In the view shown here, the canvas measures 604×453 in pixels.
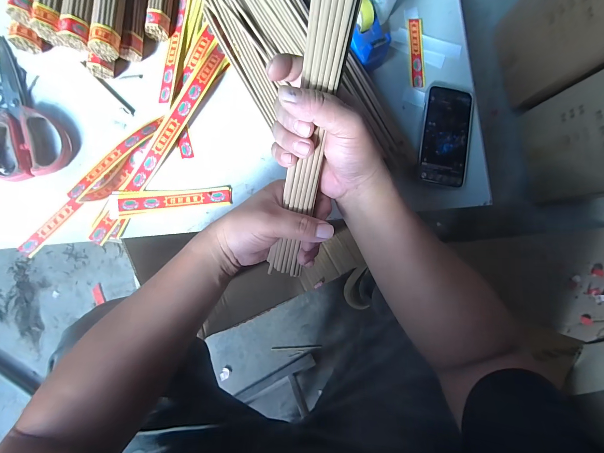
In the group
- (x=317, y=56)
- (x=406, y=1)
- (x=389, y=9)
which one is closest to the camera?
(x=317, y=56)

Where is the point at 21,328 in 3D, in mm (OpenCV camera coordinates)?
(-763, 278, 742)

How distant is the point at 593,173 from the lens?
0.737m

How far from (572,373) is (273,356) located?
644mm

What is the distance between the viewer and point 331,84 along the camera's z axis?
0.223 meters

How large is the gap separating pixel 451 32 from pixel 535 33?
0.634 meters

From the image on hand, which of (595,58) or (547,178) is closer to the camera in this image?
(595,58)

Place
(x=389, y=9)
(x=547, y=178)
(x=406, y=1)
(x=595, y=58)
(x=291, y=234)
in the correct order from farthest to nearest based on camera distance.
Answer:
(x=547, y=178) > (x=595, y=58) > (x=406, y=1) > (x=389, y=9) > (x=291, y=234)

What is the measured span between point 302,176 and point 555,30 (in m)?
1.007

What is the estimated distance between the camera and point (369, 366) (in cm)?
40.9

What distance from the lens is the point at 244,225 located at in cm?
26.5

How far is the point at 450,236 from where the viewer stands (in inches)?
33.93

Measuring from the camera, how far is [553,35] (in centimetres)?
77.0

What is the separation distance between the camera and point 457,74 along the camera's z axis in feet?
1.466

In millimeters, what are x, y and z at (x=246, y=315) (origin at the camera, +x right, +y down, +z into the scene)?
(-111, 179, 547)

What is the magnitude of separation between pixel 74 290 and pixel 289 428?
2.235 feet

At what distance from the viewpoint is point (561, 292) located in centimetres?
87.8

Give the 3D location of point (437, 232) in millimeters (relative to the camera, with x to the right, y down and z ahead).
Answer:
(437, 20, 878)

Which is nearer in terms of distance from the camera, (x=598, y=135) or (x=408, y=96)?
(x=408, y=96)

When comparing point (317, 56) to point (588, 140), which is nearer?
point (317, 56)

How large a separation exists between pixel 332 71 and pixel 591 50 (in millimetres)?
915

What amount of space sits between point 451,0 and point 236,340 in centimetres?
91.1

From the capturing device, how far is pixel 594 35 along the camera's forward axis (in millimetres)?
680
